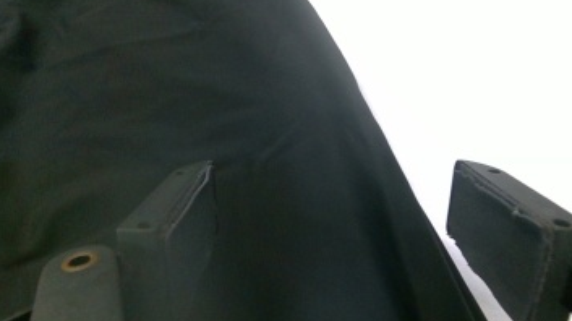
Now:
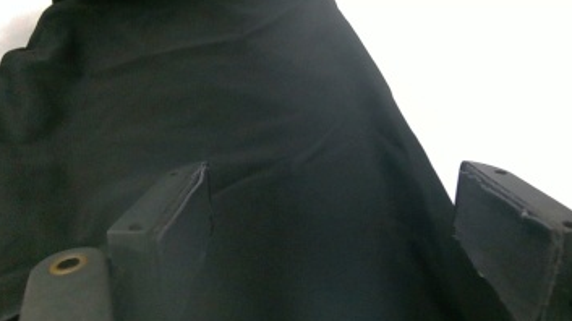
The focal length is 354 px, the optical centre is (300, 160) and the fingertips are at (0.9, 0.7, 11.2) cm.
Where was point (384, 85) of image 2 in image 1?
[351, 77]
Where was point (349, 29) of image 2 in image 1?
[316, 18]
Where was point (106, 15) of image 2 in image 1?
out of view
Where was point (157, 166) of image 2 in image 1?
[116, 164]
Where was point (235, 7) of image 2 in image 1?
out of view
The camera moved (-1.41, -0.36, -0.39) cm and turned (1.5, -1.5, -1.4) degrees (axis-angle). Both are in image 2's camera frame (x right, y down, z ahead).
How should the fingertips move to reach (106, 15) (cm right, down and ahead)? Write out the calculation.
Same point in image 1: out of view, so can't triangulate
Estimated depth ≈ 23.5 cm
Right of the camera ≈ -13.1 cm
Down from the camera ≈ -9.7 cm
Offset = (right, down, depth) − fingertips = (-13.1, -9.7, 23.5) − (0.9, 0.7, 11.2) = (-14.0, -10.4, 12.3) cm
Between the fingers? no
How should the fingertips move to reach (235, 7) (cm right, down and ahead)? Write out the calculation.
Same point in image 1: out of view, so can't triangulate
Estimated depth ≈ 22.2 cm
Right of the camera = (x − centre x) × depth ÷ focal length = (235 − 300) × 22.2 ÷ 354 = -4.1 cm
Down from the camera = (y − centre y) × depth ÷ focal length = (7 − 160) × 22.2 ÷ 354 = -9.6 cm
Offset = (right, down, depth) − fingertips = (-4.1, -9.6, 22.2) − (0.9, 0.7, 11.2) = (-5.0, -10.3, 11.0) cm
Between the fingers? no
